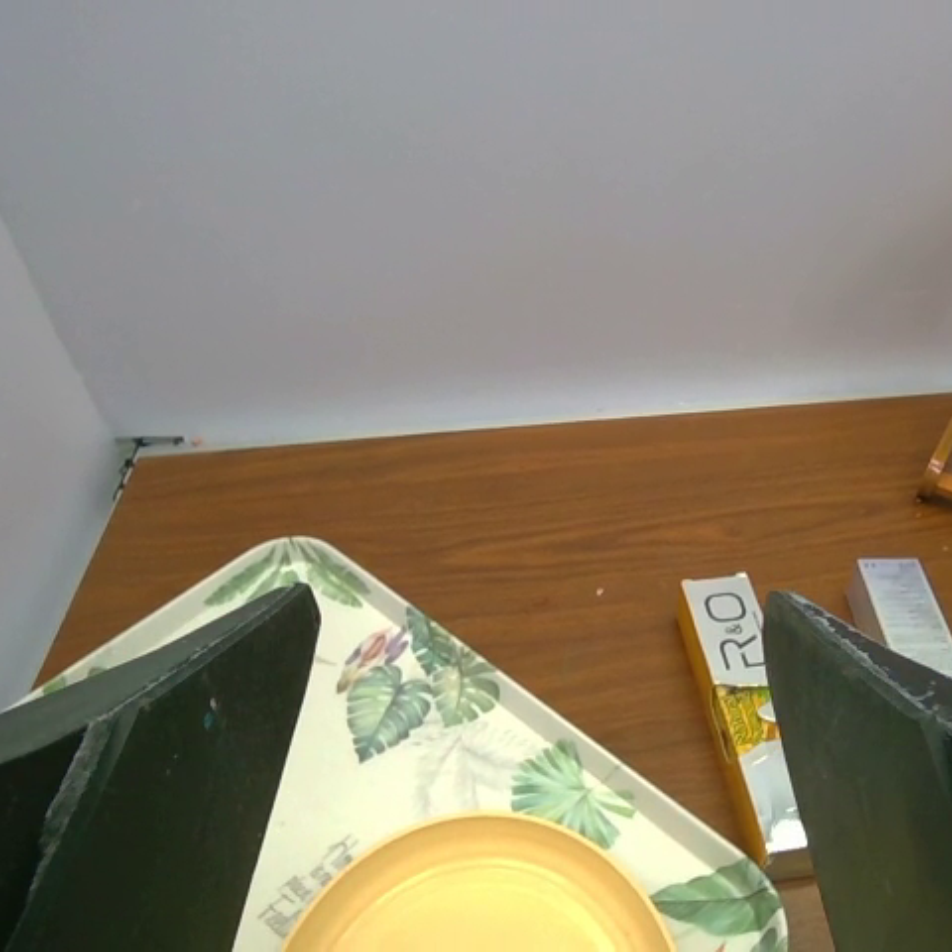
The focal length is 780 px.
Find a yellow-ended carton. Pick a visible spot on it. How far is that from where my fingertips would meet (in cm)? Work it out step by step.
Where the fingertips would meet: at (537, 610), depth: about 14.8 cm
Yellow-ended carton: at (718, 613), depth: about 50.6 cm
Ahead = object depth - fingertip depth = 50.6 - 14.8 = 35.8 cm
Right of the fingertips: about 9.9 cm
Down from the fingertips: about 6.2 cm
Total distance = sqrt(ahead^2 + right^2 + down^2) = sqrt(35.8^2 + 9.9^2 + 6.2^2) = 37.7 cm
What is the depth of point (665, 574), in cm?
58.4
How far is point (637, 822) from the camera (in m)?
0.438
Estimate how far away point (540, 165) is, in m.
0.607
